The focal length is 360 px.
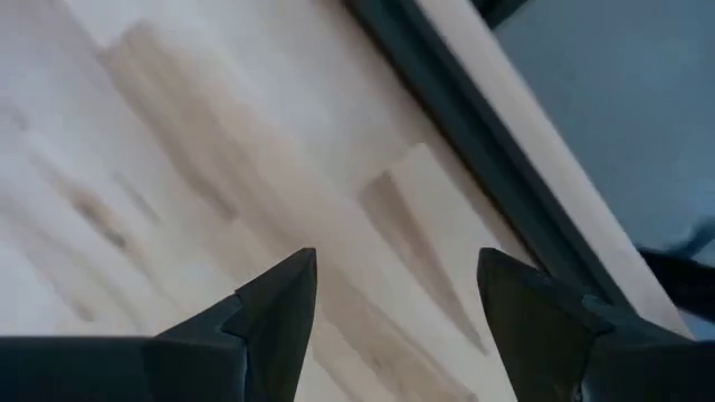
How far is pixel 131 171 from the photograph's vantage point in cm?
15.9

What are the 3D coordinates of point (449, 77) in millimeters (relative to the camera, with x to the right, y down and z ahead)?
(36, -52, 149)

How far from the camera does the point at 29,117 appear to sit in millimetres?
154

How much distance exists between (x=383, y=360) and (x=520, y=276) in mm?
111

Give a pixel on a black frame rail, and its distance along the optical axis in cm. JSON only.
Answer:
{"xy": [469, 145], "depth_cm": 15.7}

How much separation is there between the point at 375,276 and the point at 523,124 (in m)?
0.093

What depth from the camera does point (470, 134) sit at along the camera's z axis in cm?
15.5

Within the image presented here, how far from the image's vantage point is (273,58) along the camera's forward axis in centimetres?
15.6

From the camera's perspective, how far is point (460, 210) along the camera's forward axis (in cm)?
16.7

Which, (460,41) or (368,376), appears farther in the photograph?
(368,376)

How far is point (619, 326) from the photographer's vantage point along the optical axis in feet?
0.198

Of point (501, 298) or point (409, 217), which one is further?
point (409, 217)

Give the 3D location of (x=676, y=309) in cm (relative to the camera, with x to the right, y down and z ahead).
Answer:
(15.0, 5.2, 17.2)

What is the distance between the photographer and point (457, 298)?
0.171 meters

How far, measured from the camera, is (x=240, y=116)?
0.519 feet

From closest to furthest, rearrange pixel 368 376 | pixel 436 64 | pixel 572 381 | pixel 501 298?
pixel 572 381 < pixel 501 298 < pixel 436 64 < pixel 368 376

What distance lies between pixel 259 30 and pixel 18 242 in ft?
0.469
